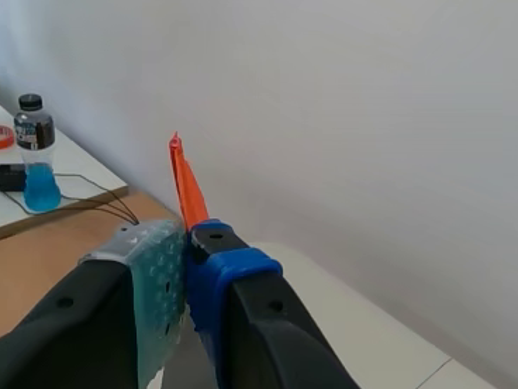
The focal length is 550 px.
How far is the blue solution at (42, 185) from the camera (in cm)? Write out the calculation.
Actual span ~ 9.3 cm
Edge pixels: (42, 164), (42, 212)
Span in the image = 212 - 164 = 48 px
Distance from the camera = focal length * actual span / span in the image = 550 * 9.3 / 48 = 106.6 cm
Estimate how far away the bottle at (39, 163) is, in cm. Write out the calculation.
Actual span ~ 22.5 cm
Edge pixels: (30, 95), (46, 210)
Span in the image = sqrt((46 - 30)**2 + (210 - 95)**2) = 116 px
Distance from the camera = focal length * actual span / span in the image = 550 * 22.5 / 116 = 106.7 cm
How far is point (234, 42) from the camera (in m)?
0.847
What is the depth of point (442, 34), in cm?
60.9
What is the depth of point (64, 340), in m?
0.081
